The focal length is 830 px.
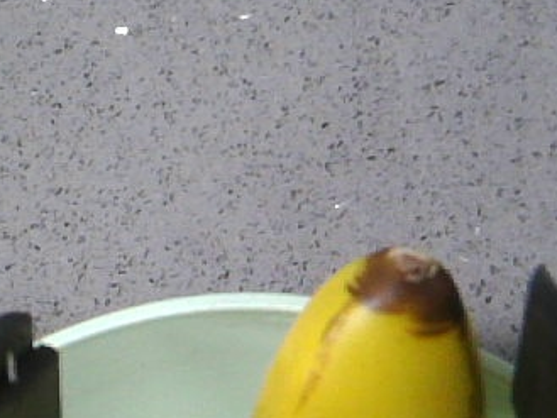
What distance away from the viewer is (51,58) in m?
0.346

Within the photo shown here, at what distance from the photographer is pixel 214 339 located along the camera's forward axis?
0.183m

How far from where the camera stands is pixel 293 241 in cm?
28.2

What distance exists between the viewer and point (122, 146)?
1.037 ft

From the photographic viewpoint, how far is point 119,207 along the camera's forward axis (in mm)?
303

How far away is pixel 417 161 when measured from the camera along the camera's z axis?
28.5 centimetres

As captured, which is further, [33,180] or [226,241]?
[33,180]

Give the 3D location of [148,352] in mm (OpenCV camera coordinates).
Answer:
(-29, 32, 189)

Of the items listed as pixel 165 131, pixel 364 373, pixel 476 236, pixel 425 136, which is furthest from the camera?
pixel 165 131

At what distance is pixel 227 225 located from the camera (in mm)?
290

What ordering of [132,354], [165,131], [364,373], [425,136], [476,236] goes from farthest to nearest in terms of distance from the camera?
1. [165,131]
2. [425,136]
3. [476,236]
4. [132,354]
5. [364,373]

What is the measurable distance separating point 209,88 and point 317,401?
207 millimetres

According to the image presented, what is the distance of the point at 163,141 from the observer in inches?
12.33

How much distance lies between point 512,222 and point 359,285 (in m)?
0.152

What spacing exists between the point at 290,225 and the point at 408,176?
0.043 metres

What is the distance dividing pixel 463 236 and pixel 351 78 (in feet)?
0.247

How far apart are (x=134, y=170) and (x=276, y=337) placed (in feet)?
0.490

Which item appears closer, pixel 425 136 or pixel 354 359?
pixel 354 359

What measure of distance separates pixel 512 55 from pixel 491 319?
9.8 centimetres

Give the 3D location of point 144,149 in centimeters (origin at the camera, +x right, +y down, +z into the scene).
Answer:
(-5.1, -2.2, 31.3)

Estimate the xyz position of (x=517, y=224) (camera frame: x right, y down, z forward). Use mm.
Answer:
(75, 5, 267)

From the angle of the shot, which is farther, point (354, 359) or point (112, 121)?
point (112, 121)

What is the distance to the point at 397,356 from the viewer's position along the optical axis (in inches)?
4.96
